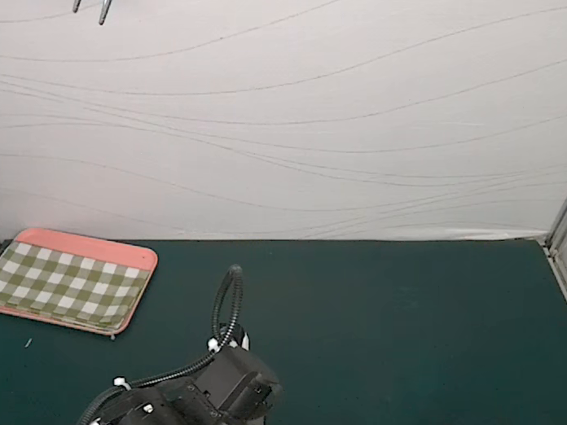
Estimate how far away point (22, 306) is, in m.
1.120
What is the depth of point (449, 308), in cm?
115.2
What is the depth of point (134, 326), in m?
1.111
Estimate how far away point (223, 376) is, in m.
0.575
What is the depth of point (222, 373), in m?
0.575
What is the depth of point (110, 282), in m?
1.162
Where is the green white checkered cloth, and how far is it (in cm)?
(47, 283), 116.2 cm
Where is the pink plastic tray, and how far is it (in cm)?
(66, 243), 123.2 cm
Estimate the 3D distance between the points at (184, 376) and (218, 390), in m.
0.040
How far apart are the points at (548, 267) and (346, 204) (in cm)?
43.2
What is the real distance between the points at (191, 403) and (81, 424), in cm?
11.3
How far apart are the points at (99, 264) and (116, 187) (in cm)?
15.5
